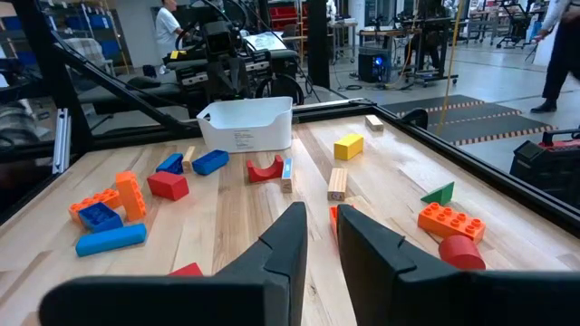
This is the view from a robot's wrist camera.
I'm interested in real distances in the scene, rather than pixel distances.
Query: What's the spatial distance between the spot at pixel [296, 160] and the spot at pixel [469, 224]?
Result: 31.5 centimeters
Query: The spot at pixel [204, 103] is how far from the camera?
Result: 101.7 centimeters
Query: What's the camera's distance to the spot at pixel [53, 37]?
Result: 58.1 centimeters
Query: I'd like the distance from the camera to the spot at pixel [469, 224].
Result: 32.8 centimeters
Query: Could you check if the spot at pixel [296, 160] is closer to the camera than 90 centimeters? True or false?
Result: true
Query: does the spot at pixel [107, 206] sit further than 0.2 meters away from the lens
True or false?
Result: true
